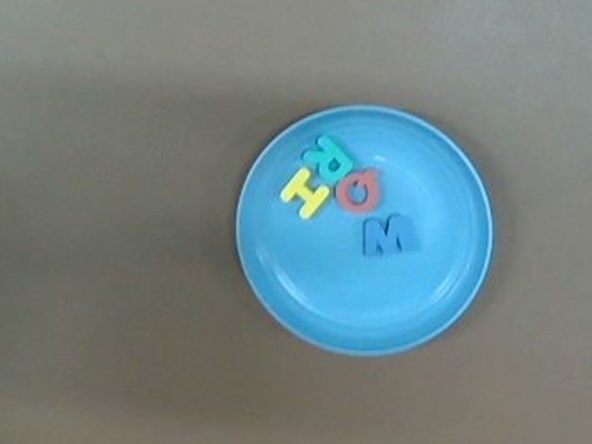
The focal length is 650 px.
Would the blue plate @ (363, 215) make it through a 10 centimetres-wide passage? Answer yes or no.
No.
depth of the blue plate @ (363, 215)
20.0 inches.
